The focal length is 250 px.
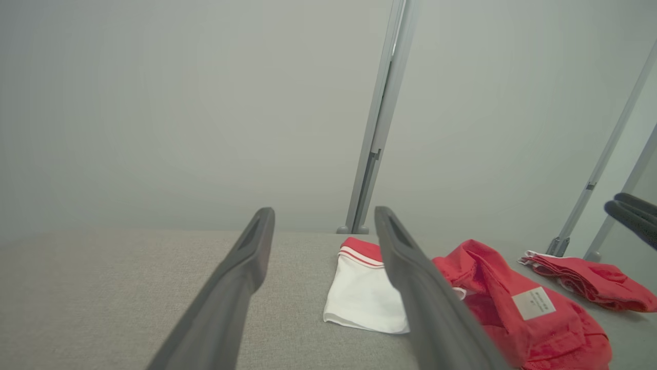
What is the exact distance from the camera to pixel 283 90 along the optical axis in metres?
0.629

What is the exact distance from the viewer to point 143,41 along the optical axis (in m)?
0.516

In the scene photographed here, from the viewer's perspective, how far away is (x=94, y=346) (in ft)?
0.691

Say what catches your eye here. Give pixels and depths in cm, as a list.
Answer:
- garment [493, 303]: 27.6 cm

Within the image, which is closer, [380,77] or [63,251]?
[63,251]

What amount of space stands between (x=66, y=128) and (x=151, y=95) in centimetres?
19.5

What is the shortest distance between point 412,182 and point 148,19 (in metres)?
0.788

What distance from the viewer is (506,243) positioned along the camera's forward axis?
59.5 cm

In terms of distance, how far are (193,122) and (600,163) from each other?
4.609 ft

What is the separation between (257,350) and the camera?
0.764 feet

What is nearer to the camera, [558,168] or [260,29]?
[260,29]

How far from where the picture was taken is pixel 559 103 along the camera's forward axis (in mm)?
814

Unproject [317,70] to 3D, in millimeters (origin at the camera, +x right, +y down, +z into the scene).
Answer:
(-24, -268, 633)

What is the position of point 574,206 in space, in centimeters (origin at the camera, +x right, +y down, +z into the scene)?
(100.0, 11.5, 98.7)

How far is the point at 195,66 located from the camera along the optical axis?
559 millimetres

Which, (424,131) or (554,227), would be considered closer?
(424,131)

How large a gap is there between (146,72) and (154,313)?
51.2cm

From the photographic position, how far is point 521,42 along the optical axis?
2.368 feet
